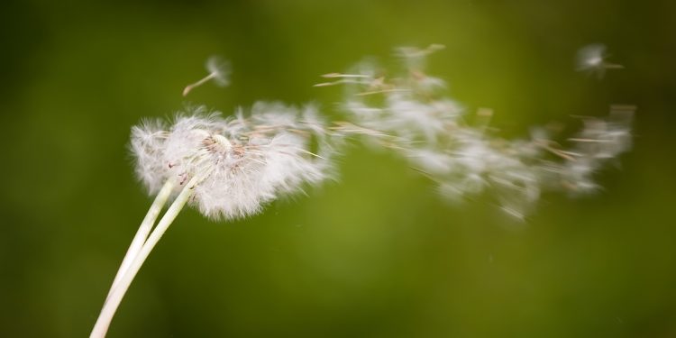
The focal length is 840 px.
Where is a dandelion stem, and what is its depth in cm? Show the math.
Location: (143, 232)
Edges: (106, 300), (171, 180)
Span in the image = √((171 - 106)² + (300 - 180)²) = 136 px
Actual span ≈ 2.8 cm
Distance from the camera = focal length × actual span / span in the image = 840 × 2.8 / 136 = 17.3 cm
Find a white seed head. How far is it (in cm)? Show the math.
Location: (231, 158)
Edges: (135, 156), (328, 163)
Span in the image = √((328 - 135)² + (163 - 156)²) = 193 px
Actual span ≈ 4.1 cm
Distance from the camera = focal length × actual span / span in the image = 840 × 4.1 / 193 = 17.8 cm
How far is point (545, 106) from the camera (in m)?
0.232
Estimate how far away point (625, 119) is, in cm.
22.8
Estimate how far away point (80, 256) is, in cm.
23.3
